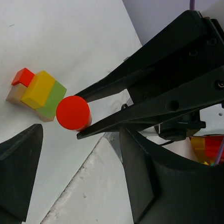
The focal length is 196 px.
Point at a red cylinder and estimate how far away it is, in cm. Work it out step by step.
Position in the image: (73, 112)
Edge pixels: (56, 113), (90, 113)
Size in the image = 90 - 56 = 34 px
Actual size: about 2.5 cm
Distance from the camera = focal length * actual size / size in the image = 196 * 2.5 / 34 = 14.4 cm
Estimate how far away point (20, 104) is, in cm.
29.3
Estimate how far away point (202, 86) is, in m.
0.142
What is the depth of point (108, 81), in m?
0.177
